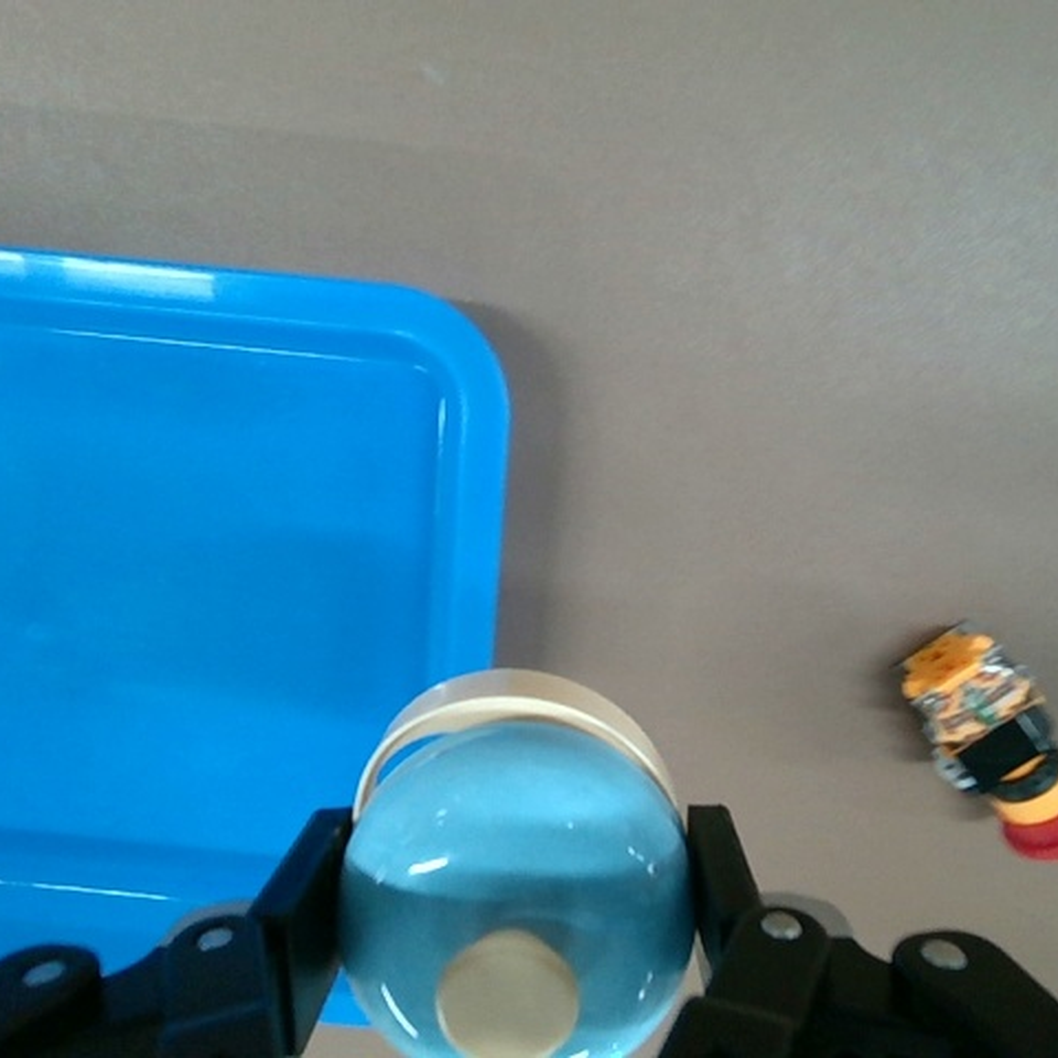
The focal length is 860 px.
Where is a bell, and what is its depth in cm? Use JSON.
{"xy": [512, 880], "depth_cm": 12.0}
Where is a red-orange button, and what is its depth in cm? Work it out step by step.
Pixel: (1001, 739)
Edge pixels: (950, 783), (1049, 716)
Apparent span = sqrt((1049 - 950)^2 + (783 - 716)^2) = 120 px
Actual span: about 3.8 cm
Distance from the camera = focal length * actual span / apparent span = 860 * 3.8 / 120 = 27.2 cm
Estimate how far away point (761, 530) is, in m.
0.288
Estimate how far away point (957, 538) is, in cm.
28.7
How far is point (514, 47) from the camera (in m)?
0.251
